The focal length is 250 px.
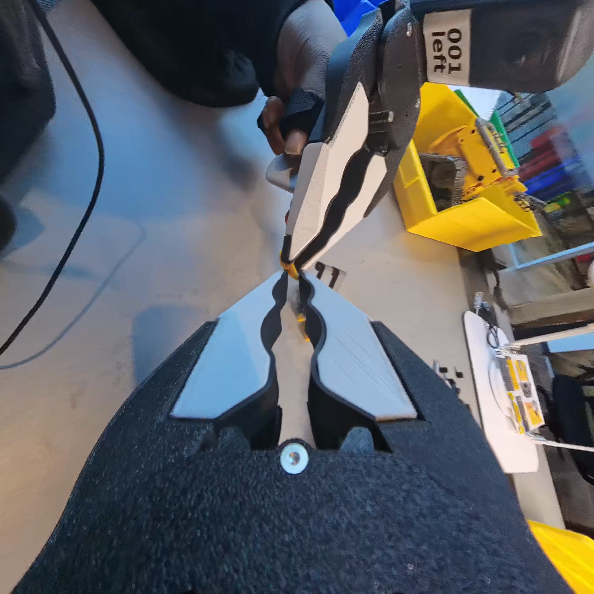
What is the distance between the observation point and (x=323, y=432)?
0.20m

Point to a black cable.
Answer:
(96,192)

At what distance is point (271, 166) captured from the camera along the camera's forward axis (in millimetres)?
170

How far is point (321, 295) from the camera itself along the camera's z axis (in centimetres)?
11.1

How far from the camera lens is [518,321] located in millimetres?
2096

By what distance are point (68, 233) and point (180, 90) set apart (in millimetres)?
160

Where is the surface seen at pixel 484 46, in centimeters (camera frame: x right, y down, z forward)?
(10.0, -13.3, 13.2)

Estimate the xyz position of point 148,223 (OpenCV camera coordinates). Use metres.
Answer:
(-0.102, -0.051, 0.172)

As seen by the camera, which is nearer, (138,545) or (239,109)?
(138,545)

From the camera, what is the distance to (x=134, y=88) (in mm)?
196

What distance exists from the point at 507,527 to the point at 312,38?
0.797 ft

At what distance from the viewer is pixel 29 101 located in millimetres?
130

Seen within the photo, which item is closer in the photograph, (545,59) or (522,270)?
(545,59)

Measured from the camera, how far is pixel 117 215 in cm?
16.3

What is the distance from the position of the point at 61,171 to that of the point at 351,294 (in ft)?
0.81

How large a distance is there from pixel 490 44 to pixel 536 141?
224.76 inches

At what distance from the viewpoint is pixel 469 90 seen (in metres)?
0.52

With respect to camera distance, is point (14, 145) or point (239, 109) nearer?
point (14, 145)

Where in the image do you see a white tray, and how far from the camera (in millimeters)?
(495, 402), 372 millimeters
